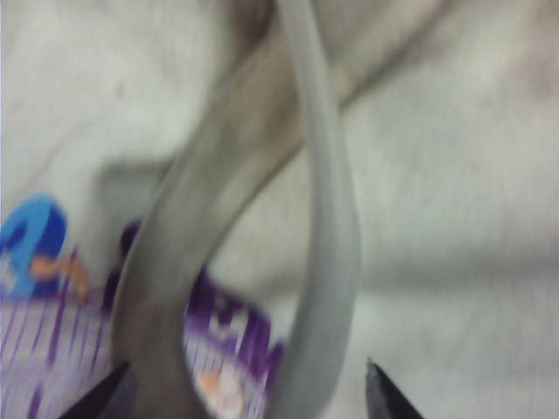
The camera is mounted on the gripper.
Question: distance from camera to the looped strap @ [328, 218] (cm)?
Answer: 13.9 cm

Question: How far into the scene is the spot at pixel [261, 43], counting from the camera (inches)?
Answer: 5.3 in

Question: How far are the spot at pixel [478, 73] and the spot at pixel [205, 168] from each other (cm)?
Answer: 9.5 cm

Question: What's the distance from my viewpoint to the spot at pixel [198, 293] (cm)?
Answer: 14.7 cm

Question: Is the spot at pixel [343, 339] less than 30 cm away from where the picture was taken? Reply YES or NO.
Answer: YES

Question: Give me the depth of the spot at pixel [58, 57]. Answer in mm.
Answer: 143 mm

